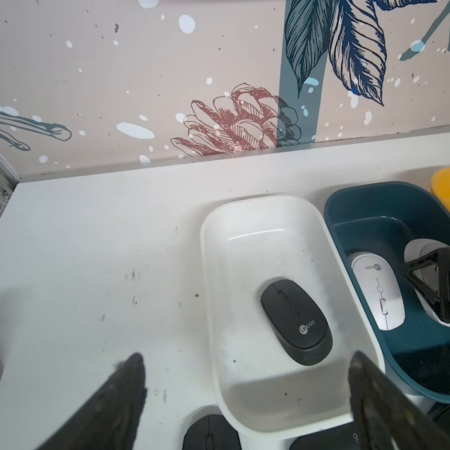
Swiping the black mouse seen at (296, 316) away from the gripper: left or right, from the camera's view?
=> right
Which side, left or right, should the arm veer to deliberately nudge the black mouse?
=> right
